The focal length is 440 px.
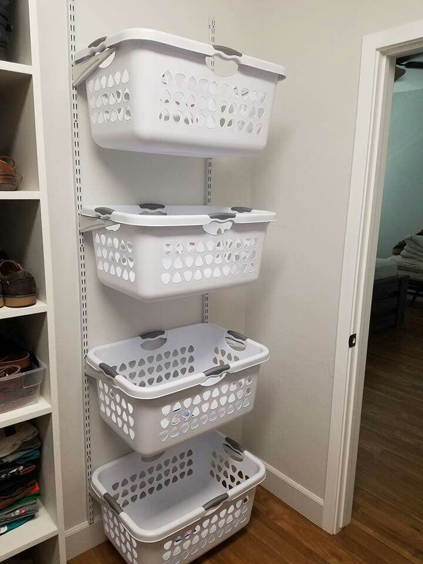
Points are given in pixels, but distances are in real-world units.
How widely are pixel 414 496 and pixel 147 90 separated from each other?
2.17m

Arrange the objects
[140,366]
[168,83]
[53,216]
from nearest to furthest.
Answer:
1. [168,83]
2. [53,216]
3. [140,366]

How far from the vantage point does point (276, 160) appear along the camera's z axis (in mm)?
1925

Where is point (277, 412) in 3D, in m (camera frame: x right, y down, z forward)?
(0.31, 0.61, 2.07)

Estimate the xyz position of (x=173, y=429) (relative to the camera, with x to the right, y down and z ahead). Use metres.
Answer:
(-0.12, 0.49, 1.46)

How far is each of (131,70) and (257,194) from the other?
98 centimetres

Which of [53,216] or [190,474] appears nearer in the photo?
[53,216]

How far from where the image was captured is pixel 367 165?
158 centimetres

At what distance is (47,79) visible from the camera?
55.2 inches

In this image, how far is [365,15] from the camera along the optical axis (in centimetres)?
152

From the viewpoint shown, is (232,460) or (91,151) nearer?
(91,151)

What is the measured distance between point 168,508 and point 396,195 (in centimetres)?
543

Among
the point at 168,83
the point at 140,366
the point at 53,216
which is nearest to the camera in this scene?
the point at 168,83

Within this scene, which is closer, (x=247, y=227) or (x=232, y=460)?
(x=247, y=227)

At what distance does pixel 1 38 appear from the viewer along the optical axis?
3.71ft

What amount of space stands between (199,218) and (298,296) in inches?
29.7

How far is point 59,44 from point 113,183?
1.51 ft

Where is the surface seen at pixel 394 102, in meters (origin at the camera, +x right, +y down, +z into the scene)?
(2.40, -2.35, 5.79)

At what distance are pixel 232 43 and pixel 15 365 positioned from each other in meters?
1.52

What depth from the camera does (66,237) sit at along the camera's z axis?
153 cm

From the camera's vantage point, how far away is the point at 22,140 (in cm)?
124

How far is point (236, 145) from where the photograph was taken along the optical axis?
1.43 m

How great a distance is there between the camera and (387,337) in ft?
14.6
